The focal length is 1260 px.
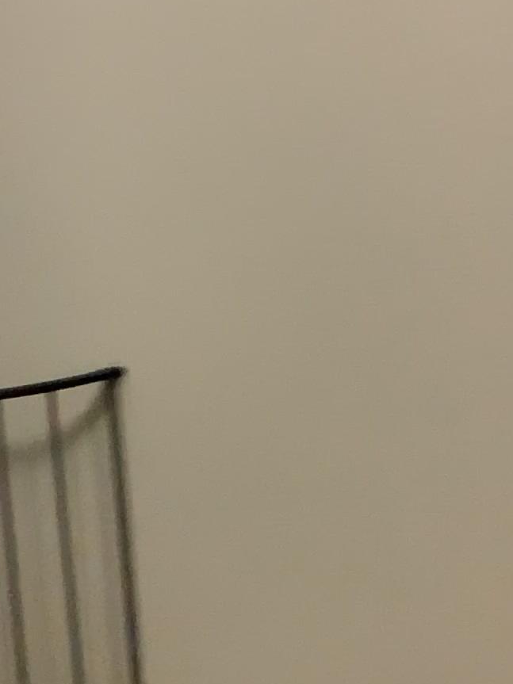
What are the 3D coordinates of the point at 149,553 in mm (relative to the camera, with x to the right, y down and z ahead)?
(-232, 454, 2722)

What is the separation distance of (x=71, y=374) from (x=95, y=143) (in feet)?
1.70

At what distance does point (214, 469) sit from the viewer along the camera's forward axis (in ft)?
8.35

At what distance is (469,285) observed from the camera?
2.08m

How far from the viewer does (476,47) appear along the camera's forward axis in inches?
78.0

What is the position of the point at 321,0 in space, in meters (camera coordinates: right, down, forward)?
(0.11, -0.59, 2.15)

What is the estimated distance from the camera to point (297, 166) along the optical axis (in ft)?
7.40

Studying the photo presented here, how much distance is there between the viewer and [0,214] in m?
2.84

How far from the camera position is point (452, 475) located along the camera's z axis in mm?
2173

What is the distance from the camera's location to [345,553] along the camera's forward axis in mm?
2359

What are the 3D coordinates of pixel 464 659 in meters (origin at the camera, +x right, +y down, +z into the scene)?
(0.36, 0.55, 2.23)

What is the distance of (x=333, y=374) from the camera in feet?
7.55

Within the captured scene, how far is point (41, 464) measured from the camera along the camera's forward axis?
296cm
